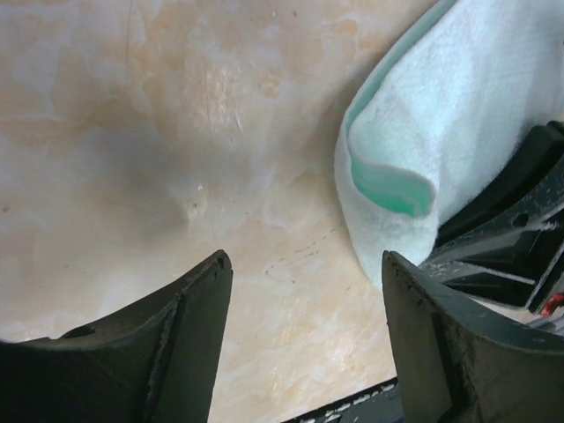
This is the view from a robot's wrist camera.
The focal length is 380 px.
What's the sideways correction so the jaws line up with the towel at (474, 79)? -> Right 0.093 meters.
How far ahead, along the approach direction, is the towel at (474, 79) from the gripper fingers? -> 0.109 meters.
